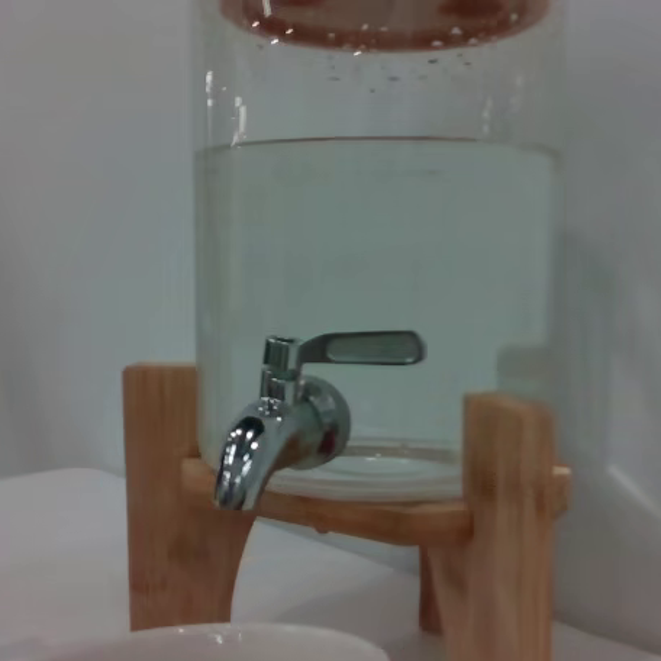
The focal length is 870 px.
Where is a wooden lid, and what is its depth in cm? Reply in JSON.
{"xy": [337, 25], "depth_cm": 30.4}
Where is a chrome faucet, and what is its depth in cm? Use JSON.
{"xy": [297, 423], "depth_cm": 29.5}
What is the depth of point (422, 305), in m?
0.31
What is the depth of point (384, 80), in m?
0.30
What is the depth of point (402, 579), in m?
0.54
